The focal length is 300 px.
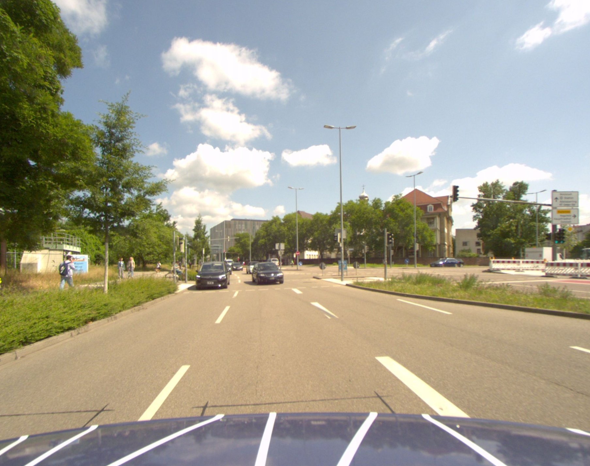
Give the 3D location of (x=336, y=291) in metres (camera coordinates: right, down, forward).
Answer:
(1.92, 2.91, 14.44)

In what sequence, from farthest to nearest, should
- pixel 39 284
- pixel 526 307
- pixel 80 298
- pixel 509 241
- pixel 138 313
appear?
pixel 509 241, pixel 39 284, pixel 138 313, pixel 526 307, pixel 80 298

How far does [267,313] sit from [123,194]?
21.8 ft

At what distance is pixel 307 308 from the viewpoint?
32.4 feet

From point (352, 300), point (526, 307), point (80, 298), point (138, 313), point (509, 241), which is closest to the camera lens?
point (80, 298)

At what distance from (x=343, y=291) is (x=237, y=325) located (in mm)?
7921

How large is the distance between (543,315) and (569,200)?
2099cm

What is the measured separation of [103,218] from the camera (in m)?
9.34

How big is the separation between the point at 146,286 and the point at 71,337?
538cm

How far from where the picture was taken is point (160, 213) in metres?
63.9

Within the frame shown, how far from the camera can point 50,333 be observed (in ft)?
17.7

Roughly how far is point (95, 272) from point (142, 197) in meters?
15.7

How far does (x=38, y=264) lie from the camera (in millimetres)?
20409

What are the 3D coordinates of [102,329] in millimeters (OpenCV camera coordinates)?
(-5070, 2526, 7214)

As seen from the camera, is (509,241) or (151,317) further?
(509,241)

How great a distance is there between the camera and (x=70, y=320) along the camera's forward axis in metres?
6.38

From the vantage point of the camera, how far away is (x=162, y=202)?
63555 mm

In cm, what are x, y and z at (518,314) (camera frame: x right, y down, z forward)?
(572, 214, 798)

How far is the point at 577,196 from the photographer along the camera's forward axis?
23192 millimetres

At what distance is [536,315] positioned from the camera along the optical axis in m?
7.63

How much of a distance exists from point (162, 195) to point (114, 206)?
2012 millimetres

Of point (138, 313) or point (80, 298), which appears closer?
point (80, 298)
